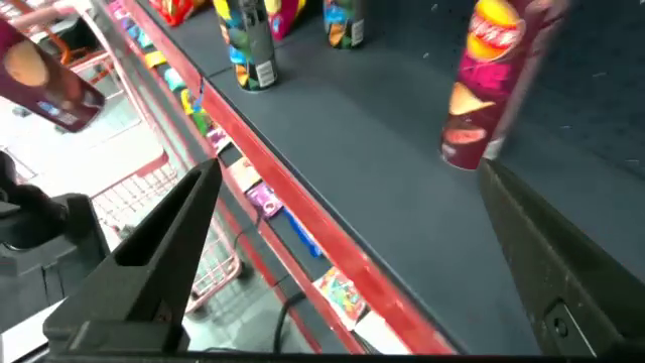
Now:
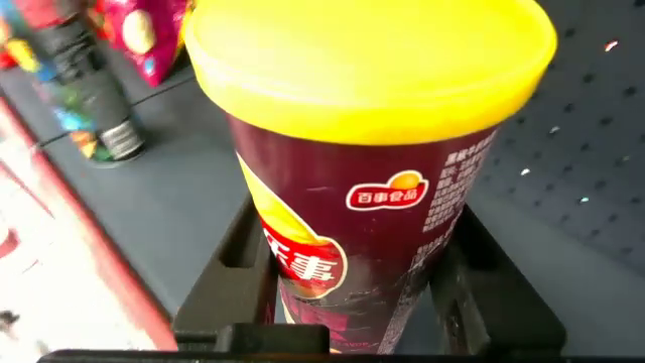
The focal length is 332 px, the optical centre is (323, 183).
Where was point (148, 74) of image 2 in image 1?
[275, 30]
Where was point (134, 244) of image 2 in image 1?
[277, 141]
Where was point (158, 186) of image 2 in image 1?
[289, 107]
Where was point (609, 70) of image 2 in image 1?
out of view
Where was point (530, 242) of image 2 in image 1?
[578, 165]
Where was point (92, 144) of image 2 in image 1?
[245, 76]
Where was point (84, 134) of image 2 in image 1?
[242, 68]
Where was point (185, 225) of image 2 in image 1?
[310, 132]
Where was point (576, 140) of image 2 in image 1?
[628, 78]
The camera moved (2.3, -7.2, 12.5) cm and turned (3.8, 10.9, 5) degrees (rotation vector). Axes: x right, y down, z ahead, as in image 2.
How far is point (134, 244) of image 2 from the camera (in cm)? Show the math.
In image 1: (277, 141)
Lens distortion: small
Without the rotation = (277, 141) rotated by (-3.8, -10.9, -5) degrees = (208, 169)
Shift in y = 169 - 244 = -75 px
Pixels from centre = 169 - 183 = -14 px
Depth = (focal length × move down - pixels from centre × move ahead) / shift = (332 × (-7.2) - (-14) × 12.5) / (-75) = (-2390.4 - (-175)) / (-75) = -2215.4 / (-75) = 29.5 cm
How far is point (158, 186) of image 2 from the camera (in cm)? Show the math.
In image 1: (289, 107)
Lens distortion: small
Without the rotation = (289, 107) rotated by (-3.8, -10.9, -5) degrees = (218, 133)
Shift in x = 218 - 158 = 60 px
Pixels from centre = 218 - 323 = -105 px
Depth = (focal length × move right - pixels from centre × move ahead) / shift = (332 × 2.3 - (-105) × 12.5) / 60 = (763.6 - (-1312.5)) / 60 = 2076.1 / 60 = 34.6 cm
